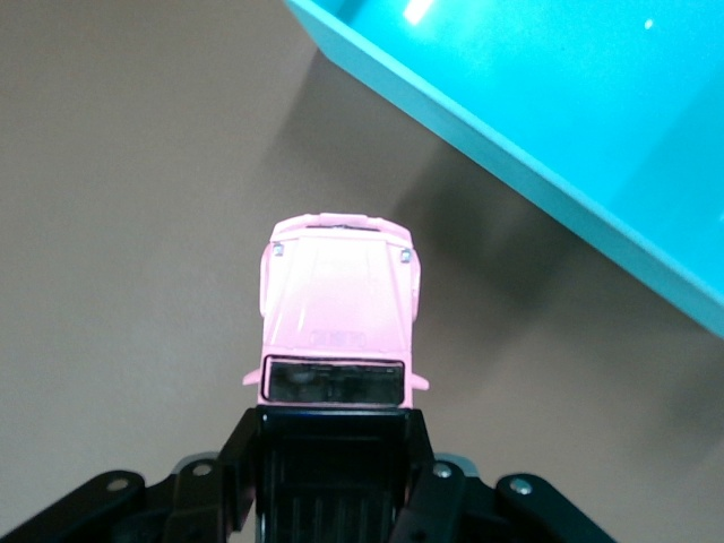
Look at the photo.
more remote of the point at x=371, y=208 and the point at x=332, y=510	the point at x=371, y=208
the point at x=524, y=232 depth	257 millimetres
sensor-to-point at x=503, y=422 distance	276 millimetres
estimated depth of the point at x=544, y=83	243 millimetres
